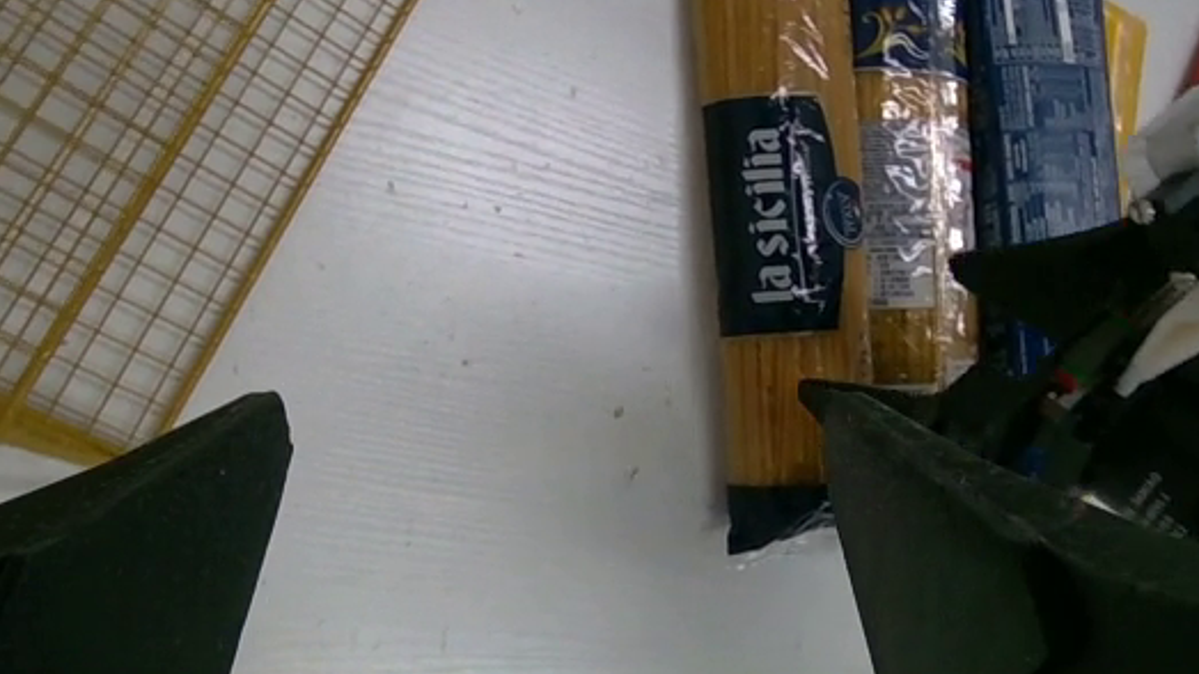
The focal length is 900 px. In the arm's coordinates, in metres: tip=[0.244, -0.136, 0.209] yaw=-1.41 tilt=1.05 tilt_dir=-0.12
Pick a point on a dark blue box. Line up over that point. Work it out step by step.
Dark blue box: pixel (1035, 95)
Where the gripper would land: (331, 406)
Error right in the image ~ 0.324 m
Error up in the image ~ 0.150 m
Image right, in the arm's axes = (cos(yaw), sin(yaw)) = (cos(-1.41), sin(-1.41)) = (0.160, -0.987)
Image up, in the arm's axes = (-sin(yaw), cos(yaw)) = (0.987, 0.160)
Move = error right * image right + error up * image up = 0.324 * (0.160, -0.987) + 0.150 * (0.987, 0.160) = (0.200, -0.296) m
New position = tip + move = (0.244, -0.136) + (0.200, -0.296) = (0.444, -0.432) m
Distance to move = sqrt(0.200**2 + (-0.296)**2) = 0.357 m
Lined up before moving (within 0.02 m)? 0.357 >= 0.02, so no
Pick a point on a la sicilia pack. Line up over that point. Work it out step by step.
La sicilia pack: pixel (773, 209)
Where the gripper would land: (331, 406)
Error right in the image ~ 0.177 m
Error up in the image ~ 0.083 m
Image right, in the arm's axes = (cos(yaw), sin(yaw)) = (cos(-1.41), sin(-1.41)) = (0.160, -0.987)
Image up, in the arm's axes = (-sin(yaw), cos(yaw)) = (0.987, 0.160)
Move = error right * image right + error up * image up = 0.177 * (0.160, -0.987) + 0.083 * (0.987, 0.160) = (0.110, -0.161) m
New position = tip + move = (0.244, -0.136) + (0.110, -0.161) = (0.354, -0.297) m
Distance to move = sqrt(0.110**2 + (-0.161)**2) = 0.195 m
Lined up before moving (within 0.02 m)? 0.195 >= 0.02, so no
